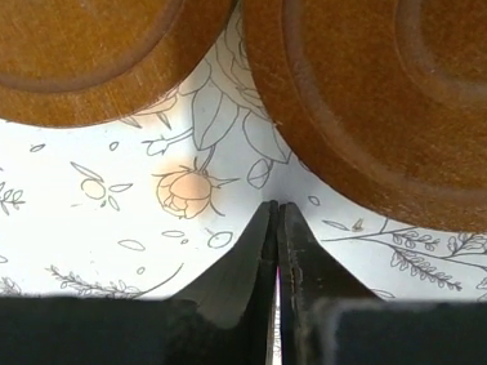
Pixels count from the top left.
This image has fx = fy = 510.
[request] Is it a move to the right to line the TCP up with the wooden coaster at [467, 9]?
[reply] yes
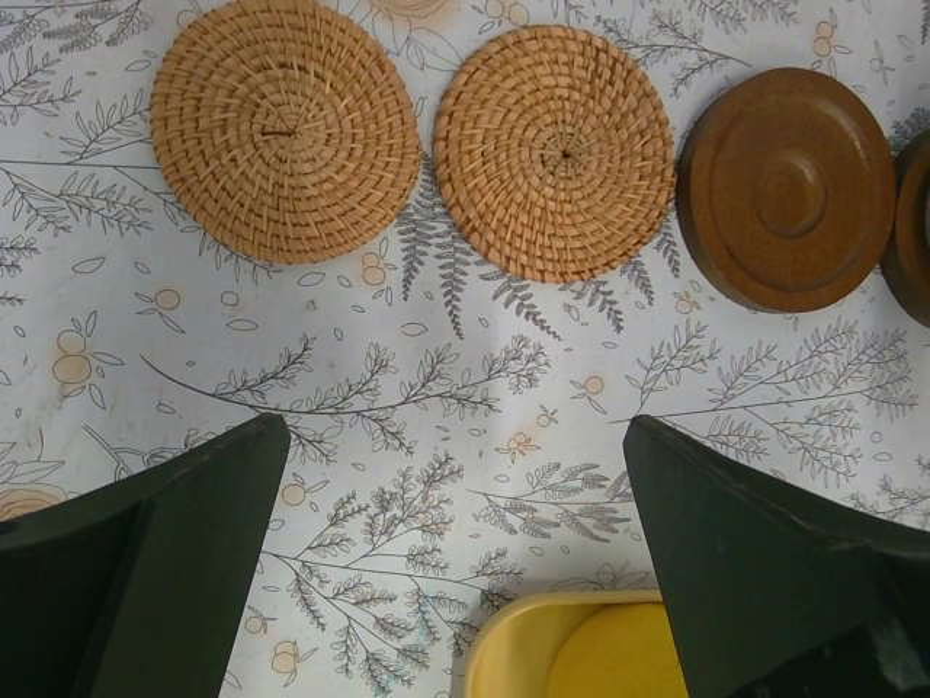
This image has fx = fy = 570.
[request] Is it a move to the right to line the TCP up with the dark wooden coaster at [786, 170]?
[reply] yes
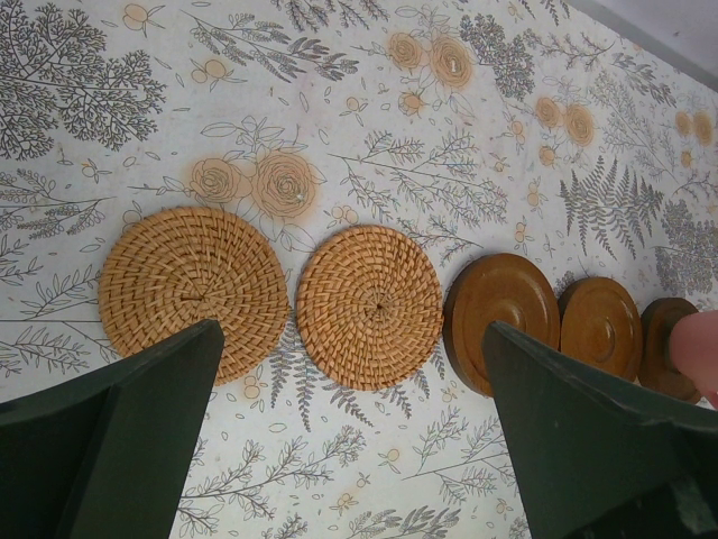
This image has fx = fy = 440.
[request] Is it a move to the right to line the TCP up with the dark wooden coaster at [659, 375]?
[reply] yes
